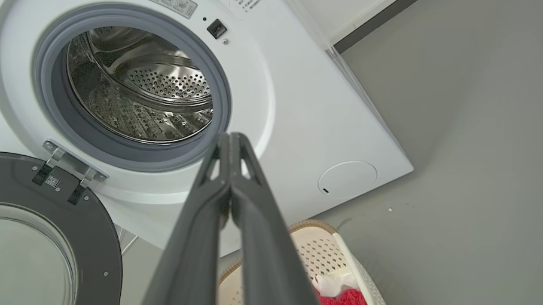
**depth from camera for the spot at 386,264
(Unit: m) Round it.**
0.60 metres

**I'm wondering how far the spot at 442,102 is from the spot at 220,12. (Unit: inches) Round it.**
22 inches

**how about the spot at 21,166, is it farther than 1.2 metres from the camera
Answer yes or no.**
no

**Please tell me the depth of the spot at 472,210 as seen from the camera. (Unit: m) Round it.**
0.56 metres

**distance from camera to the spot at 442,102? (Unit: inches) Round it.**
28 inches

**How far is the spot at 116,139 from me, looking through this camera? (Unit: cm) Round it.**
60 centimetres

